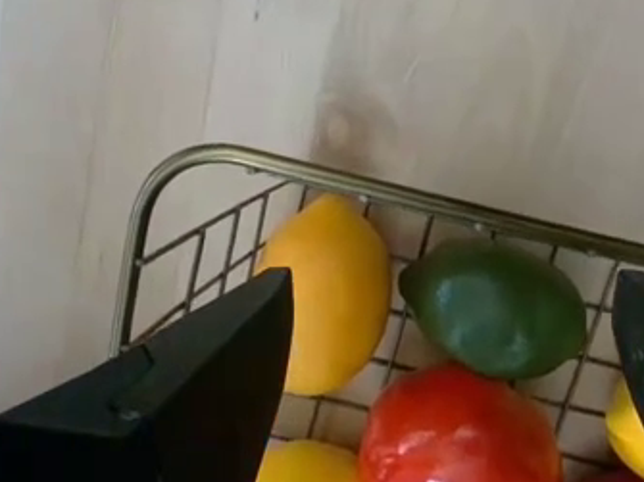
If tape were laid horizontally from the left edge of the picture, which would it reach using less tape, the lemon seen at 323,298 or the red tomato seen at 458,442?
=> the lemon
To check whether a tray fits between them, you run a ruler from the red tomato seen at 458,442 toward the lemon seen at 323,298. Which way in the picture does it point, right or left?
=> left
